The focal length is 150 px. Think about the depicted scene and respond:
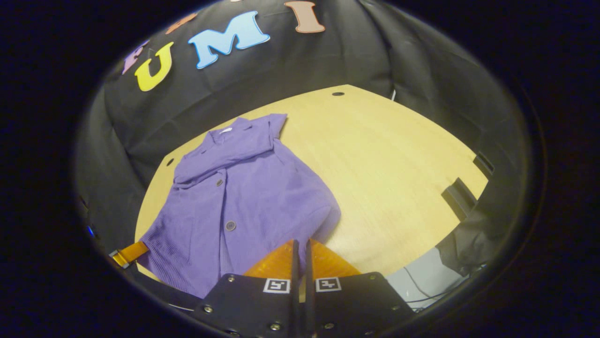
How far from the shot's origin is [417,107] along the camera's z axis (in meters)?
0.514

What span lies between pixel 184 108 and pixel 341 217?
2.736ft

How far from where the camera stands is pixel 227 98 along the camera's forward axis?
1.860 ft

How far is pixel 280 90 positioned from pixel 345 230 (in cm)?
69.4

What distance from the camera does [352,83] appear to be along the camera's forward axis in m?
0.636

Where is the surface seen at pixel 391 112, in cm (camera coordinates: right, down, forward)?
(28.1, -21.2, 37.3)

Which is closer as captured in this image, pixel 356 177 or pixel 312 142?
pixel 356 177

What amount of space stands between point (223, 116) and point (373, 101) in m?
0.668

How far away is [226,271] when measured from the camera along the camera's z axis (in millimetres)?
160

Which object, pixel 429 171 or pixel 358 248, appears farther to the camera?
pixel 429 171

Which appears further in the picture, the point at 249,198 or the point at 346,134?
the point at 346,134

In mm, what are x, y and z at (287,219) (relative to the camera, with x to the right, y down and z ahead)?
(-19, 76, 207)

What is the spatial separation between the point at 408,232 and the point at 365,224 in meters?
0.069

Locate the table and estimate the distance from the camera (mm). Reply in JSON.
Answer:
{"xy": [389, 178], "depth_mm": 229}

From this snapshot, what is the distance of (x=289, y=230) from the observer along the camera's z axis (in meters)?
0.191

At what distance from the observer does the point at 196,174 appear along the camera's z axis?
0.316 m

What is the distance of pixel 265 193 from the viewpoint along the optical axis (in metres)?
0.256

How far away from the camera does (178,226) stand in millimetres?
228

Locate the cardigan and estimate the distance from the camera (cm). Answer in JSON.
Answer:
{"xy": [239, 197], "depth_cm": 26.2}
